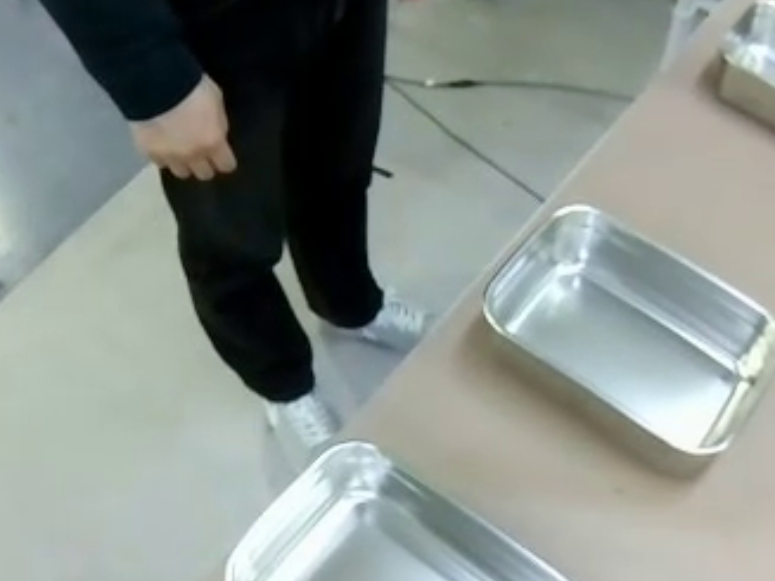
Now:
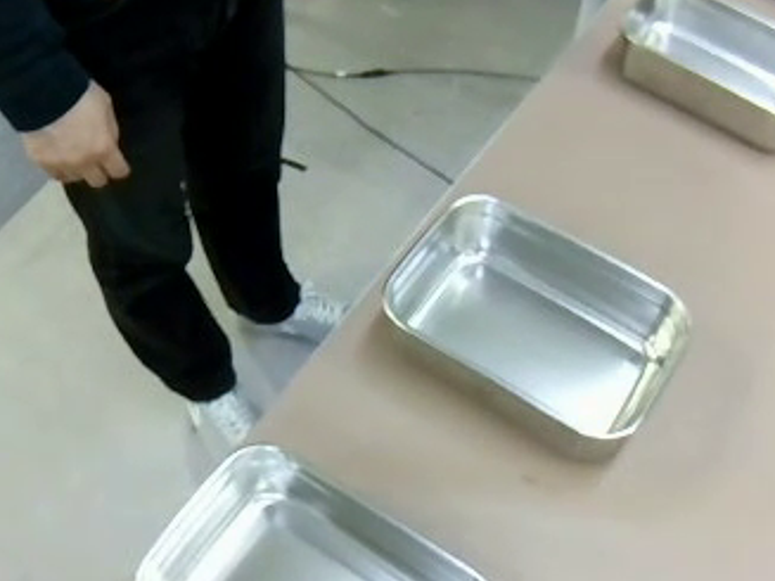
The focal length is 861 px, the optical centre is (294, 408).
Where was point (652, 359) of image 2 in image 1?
[744, 378]
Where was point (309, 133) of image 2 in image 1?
[397, 141]
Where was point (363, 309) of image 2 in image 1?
[461, 313]
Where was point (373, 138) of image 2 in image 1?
[459, 148]
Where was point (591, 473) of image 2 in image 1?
[680, 486]
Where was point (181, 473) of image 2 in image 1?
[256, 470]
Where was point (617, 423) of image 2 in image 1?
[708, 439]
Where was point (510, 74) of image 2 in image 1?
[598, 91]
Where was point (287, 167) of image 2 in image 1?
[376, 173]
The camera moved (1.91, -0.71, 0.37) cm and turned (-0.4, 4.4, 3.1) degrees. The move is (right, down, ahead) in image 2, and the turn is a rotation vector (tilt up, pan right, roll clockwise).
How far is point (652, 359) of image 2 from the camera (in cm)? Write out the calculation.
In image 1: (744, 378)
Lens distortion: too large to triangulate
Depth by eye ≈ 56.2 cm
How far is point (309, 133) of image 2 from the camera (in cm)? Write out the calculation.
In image 1: (397, 141)
Lens distortion: too large to triangulate
Depth by eye ≈ 188.4 cm
